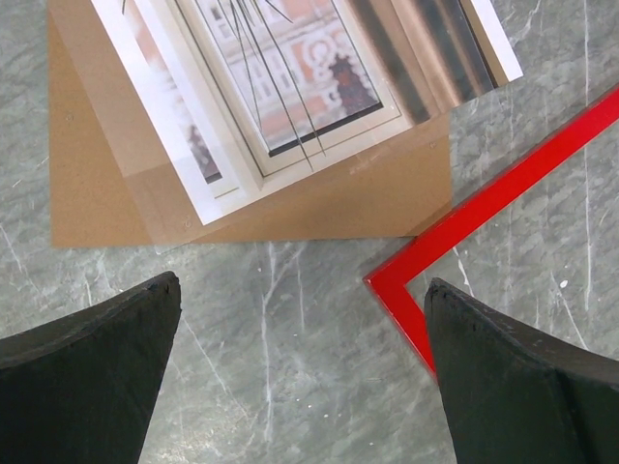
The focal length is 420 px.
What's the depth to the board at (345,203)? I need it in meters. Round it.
0.33 m

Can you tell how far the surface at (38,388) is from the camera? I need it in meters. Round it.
0.07 m

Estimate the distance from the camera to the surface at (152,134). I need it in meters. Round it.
0.31 m

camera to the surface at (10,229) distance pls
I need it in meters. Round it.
0.30 m

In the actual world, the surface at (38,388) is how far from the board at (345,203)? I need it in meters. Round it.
0.27 m

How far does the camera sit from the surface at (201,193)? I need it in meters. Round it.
0.31 m

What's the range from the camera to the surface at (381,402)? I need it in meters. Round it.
0.33 m

